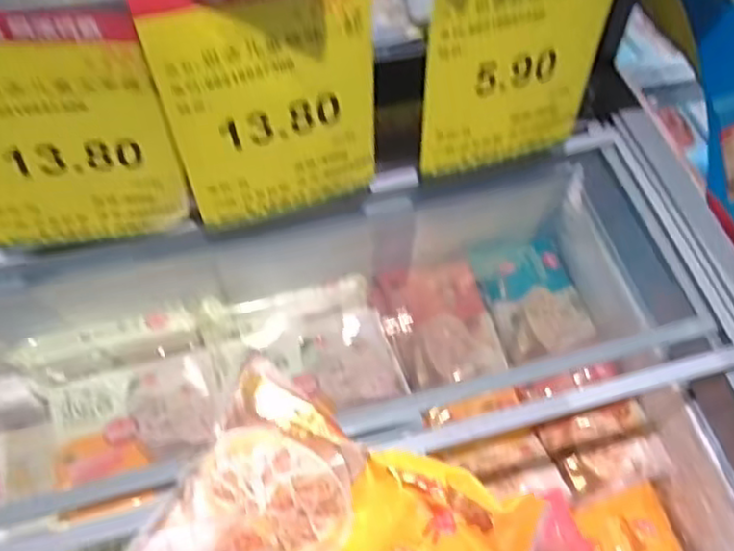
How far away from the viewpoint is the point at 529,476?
2.905ft

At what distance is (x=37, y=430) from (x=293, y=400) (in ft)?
2.61

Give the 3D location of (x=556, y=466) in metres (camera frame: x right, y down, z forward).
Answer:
(0.267, 0.269, 0.912)

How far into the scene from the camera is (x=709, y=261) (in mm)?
811

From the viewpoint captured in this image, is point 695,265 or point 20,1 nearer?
point 20,1

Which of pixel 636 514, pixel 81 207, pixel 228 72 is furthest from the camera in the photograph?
pixel 636 514

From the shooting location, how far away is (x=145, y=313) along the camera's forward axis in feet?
3.25

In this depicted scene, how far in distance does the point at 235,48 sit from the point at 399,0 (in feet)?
1.34

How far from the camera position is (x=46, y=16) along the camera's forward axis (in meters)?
0.60

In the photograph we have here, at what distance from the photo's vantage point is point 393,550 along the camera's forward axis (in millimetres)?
379

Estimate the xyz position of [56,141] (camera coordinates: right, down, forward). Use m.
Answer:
(-0.303, -0.127, 0.706)

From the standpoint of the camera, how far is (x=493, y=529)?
38.1 centimetres

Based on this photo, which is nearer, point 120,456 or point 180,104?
point 180,104

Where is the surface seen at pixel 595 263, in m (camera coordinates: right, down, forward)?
(0.347, -0.015, 1.010)

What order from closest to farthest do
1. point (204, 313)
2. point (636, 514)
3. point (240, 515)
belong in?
point (240, 515)
point (636, 514)
point (204, 313)

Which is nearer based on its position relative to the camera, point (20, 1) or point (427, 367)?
point (20, 1)

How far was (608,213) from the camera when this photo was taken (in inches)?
37.79

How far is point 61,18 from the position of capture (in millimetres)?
610

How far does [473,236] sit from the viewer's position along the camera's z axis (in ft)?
3.56

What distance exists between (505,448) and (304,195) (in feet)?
1.47

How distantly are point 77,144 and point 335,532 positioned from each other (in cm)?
50.7

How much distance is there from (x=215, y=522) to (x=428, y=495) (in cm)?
12.3

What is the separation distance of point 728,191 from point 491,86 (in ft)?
1.09
